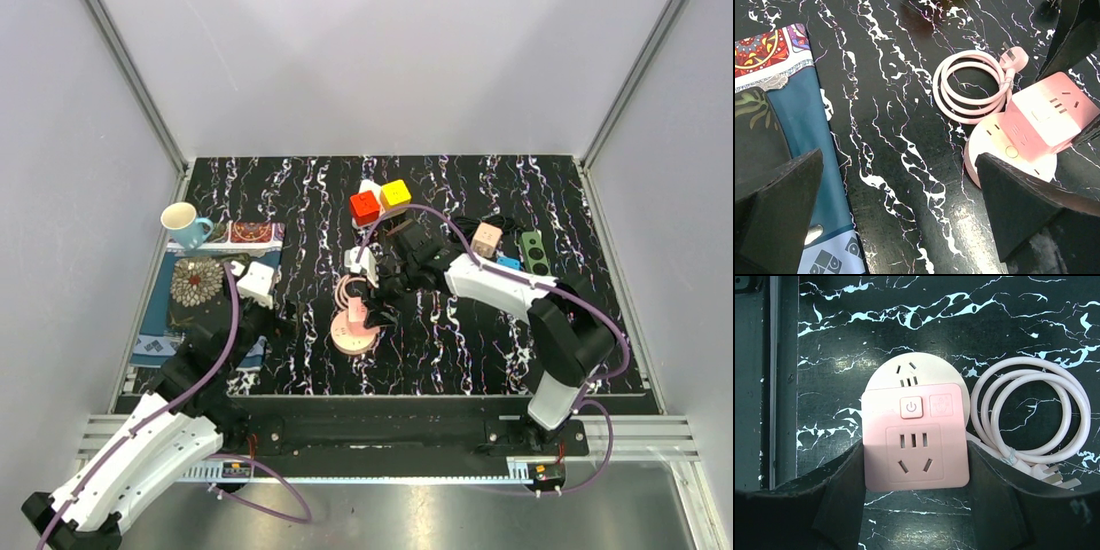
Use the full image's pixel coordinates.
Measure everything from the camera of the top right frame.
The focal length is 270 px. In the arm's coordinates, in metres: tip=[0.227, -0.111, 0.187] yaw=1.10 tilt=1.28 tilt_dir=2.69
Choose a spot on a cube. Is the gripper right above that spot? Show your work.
Cube: at (1046, 115)
Where the gripper would land: (908, 198)
Offset right in the picture: about 0.126 m
Offset up in the picture: about 0.059 m
Picture right, in the arm's axes = (cos(yaw), sin(yaw)) = (cos(1.10), sin(1.10)) = (0.454, 0.891)
Picture up, in the arm's axes = (-sin(yaw), cos(yaw)) = (-0.891, 0.454)
Move = offset right * picture right + offset up * picture up = 0.126 * (0.454, 0.891) + 0.059 * (-0.891, 0.454) = (0.005, 0.139) m
New position = tip + move = (0.227, -0.111) + (0.005, 0.139) = (0.232, 0.028) m
Distance to move = sqrt(0.005^2 + 0.139^2) = 0.139 m
Lined up (within 0.02 m)? 0.139 >= 0.02, so no
